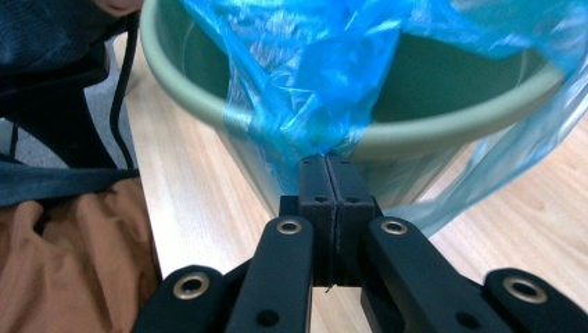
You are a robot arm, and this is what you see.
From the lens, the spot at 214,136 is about 0.364 metres away.
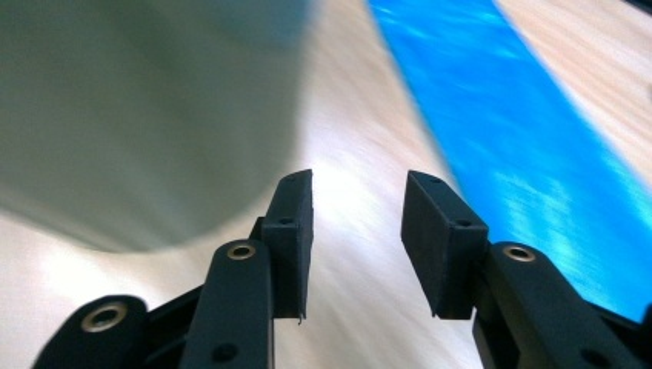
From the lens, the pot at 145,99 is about 0.217 metres away.
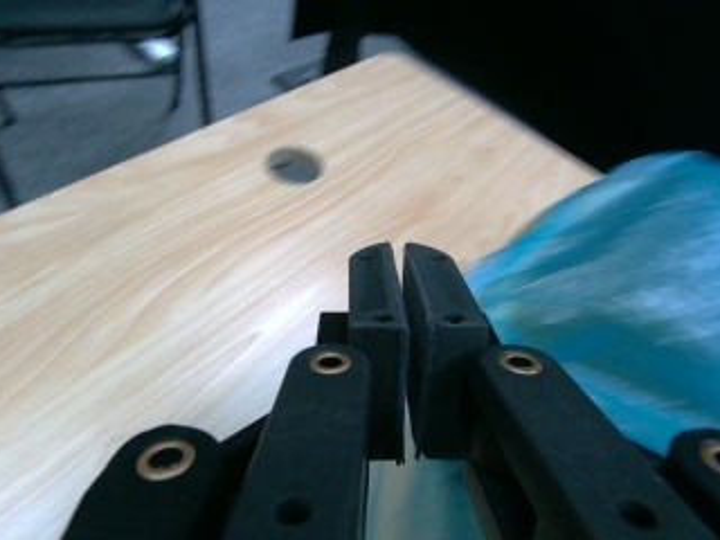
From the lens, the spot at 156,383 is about 0.283 metres away.
